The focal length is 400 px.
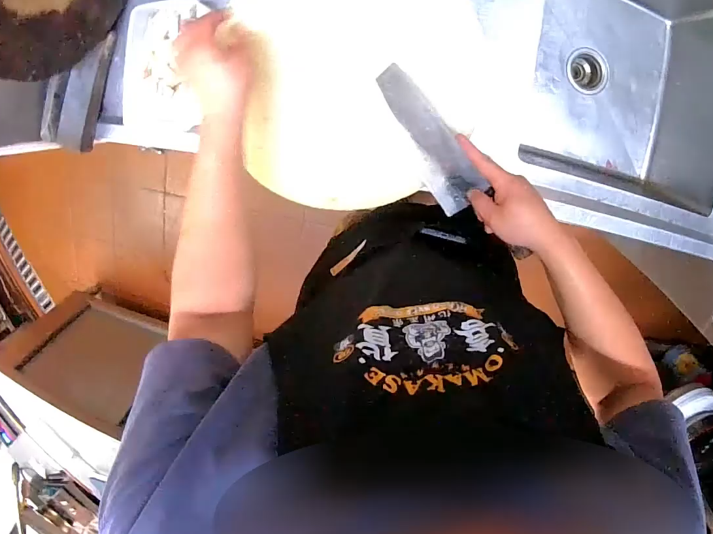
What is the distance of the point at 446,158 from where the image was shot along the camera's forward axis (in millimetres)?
491

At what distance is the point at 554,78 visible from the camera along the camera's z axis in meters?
0.73

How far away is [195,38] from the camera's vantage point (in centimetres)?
36.8

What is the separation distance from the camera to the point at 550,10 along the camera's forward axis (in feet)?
2.18

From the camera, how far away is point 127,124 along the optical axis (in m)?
0.58

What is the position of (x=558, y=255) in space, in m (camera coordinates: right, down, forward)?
(0.228, -0.010, 0.413)

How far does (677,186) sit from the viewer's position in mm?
666

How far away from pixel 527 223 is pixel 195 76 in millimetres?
419

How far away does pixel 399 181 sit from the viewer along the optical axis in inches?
20.98

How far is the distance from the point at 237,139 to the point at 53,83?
45.5 cm

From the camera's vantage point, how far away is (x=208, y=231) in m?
0.39

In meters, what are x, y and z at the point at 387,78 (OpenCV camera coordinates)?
(0.039, -0.239, 0.469)

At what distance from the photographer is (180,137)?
0.56m

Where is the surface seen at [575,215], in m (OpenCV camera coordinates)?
(0.353, -0.077, 0.573)

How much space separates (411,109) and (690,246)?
582 mm

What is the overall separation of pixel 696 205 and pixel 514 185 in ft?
1.93

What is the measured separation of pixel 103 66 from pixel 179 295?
472mm
